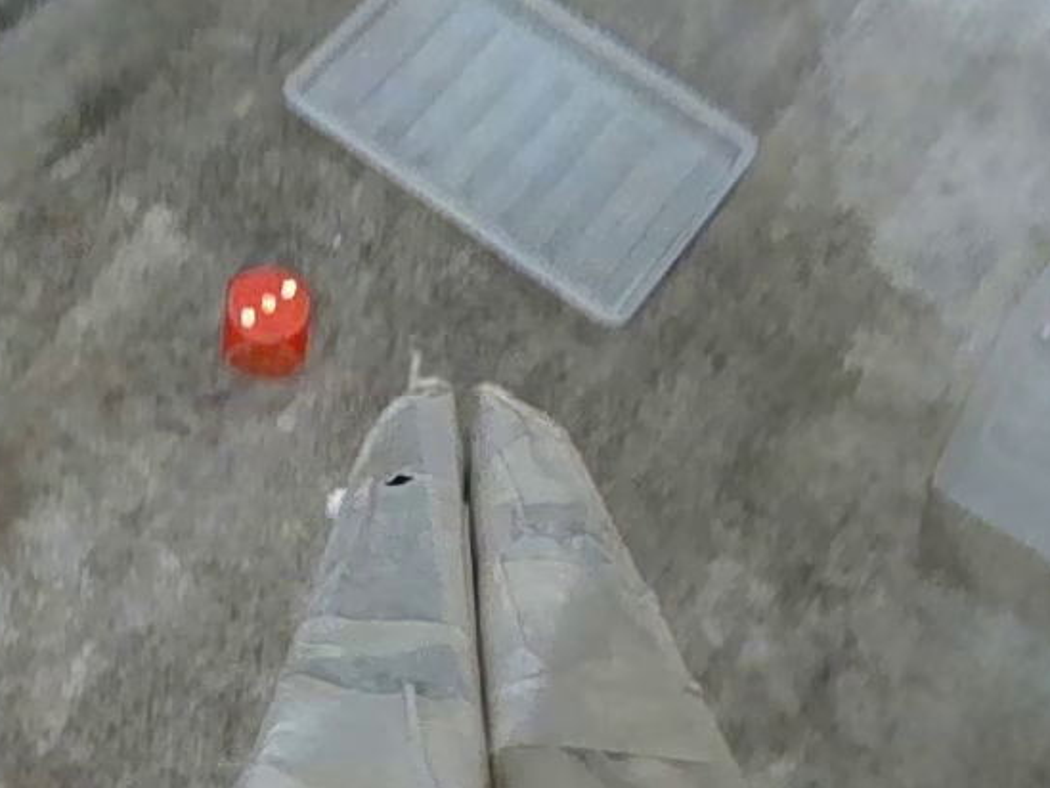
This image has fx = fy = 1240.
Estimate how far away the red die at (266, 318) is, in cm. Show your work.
True size ≈ 6.2 cm
Endpoints: (261, 376), (272, 267)
Size in pixels = sqrt((272 - 261)^2 + (376 - 267)^2) = 110 px
Depth = focal length * true size / size in pixels = 1240 * 6.2 / 110 = 69.9 cm
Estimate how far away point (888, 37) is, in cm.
87.0
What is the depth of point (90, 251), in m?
0.755
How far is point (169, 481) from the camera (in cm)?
70.9
